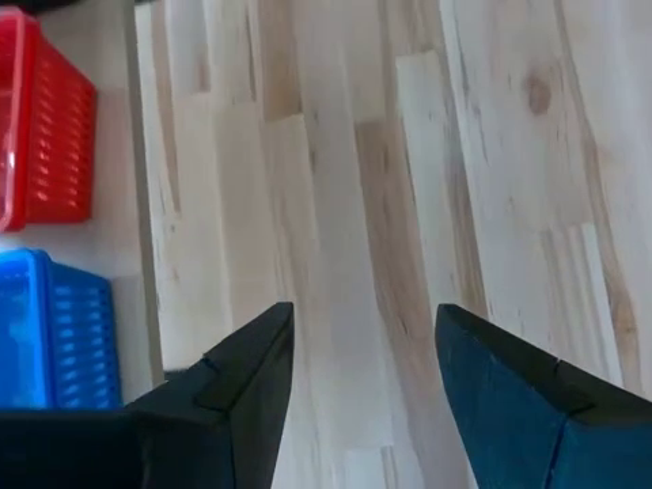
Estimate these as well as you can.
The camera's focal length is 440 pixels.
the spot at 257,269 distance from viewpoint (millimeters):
407
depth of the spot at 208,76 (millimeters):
437
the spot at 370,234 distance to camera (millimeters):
382
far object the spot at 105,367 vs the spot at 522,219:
spot at 522,219
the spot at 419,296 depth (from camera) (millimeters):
368
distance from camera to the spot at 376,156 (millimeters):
386
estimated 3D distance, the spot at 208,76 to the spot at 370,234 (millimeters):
227
